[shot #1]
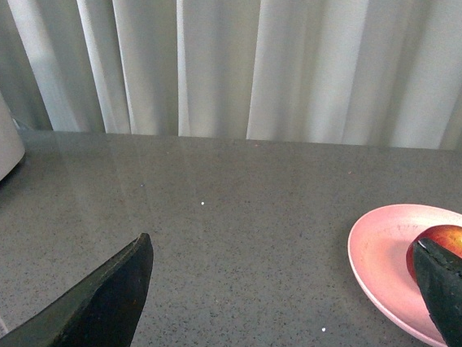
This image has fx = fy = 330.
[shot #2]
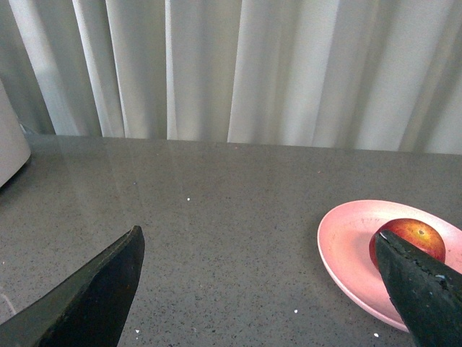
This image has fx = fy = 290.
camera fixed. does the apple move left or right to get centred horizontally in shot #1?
left
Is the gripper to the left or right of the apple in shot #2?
left
